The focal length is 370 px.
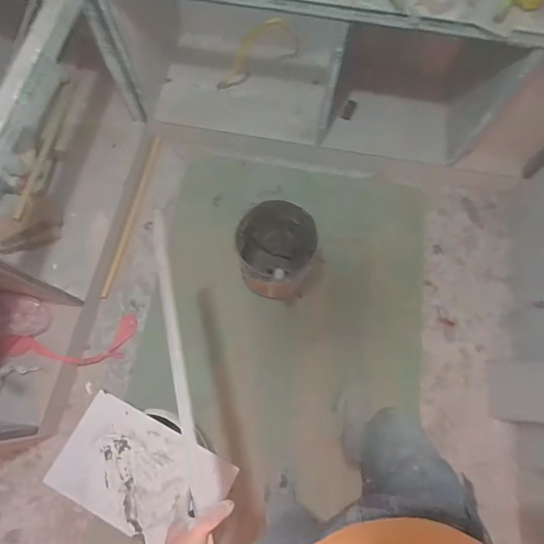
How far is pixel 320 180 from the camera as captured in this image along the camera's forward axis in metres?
1.621

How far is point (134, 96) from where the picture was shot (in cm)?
147.9

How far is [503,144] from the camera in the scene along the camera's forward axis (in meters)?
1.487

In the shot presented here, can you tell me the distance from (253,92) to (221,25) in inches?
11.72

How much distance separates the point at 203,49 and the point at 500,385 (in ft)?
6.359

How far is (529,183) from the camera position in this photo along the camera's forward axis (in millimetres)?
1532

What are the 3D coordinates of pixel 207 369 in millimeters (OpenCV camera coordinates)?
(-261, 394, 1488)

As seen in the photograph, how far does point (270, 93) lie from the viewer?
68.41 inches

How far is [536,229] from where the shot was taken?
1.607m

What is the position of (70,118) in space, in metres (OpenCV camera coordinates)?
(-0.860, -0.658, 1.571)

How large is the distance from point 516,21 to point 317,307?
3.875 feet

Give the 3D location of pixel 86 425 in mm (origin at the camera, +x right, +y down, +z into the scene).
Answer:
(-513, 425, 1017)

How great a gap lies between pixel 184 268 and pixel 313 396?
72.5 centimetres

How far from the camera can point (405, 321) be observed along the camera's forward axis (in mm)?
1492

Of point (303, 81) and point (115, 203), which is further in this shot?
point (303, 81)

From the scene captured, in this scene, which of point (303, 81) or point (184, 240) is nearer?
point (184, 240)

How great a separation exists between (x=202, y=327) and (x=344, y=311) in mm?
592

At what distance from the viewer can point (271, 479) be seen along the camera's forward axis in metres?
1.307

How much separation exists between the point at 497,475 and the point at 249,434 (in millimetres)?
922

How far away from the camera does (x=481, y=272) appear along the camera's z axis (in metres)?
1.579
